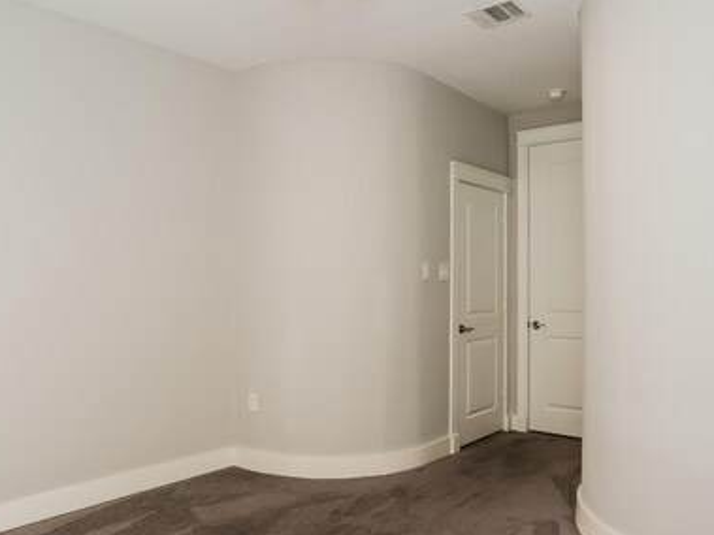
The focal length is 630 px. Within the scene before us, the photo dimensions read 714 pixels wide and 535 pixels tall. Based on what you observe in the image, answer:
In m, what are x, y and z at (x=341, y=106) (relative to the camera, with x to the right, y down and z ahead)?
(-0.09, -1.06, 4.19)

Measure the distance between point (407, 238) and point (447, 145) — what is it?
0.85m

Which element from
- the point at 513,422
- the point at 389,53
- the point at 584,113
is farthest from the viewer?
the point at 513,422

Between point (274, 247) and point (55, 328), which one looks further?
point (274, 247)

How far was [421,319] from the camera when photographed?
4.37 meters

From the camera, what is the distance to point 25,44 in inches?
136

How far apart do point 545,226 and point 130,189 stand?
316 cm

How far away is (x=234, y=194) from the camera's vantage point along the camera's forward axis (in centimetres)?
447

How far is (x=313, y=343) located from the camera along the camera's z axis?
4179 millimetres

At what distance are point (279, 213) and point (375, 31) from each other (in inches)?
52.5

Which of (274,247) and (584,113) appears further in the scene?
(274,247)

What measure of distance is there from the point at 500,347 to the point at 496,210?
1.15 meters

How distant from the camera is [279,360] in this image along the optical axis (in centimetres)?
428

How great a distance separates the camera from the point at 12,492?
3.33 m

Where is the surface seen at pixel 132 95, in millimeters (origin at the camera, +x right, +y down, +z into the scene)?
(-1335, -1033, 3909)

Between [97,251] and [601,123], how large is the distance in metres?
2.81

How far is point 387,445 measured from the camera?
4.16 metres

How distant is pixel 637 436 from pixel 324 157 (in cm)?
256

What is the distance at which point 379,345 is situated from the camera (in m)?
4.17

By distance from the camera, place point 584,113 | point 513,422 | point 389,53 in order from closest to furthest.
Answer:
point 584,113 → point 389,53 → point 513,422

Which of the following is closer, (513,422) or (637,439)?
(637,439)

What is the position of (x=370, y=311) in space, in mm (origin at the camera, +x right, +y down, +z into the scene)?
(94, 293, 4164)

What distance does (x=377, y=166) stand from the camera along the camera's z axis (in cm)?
420
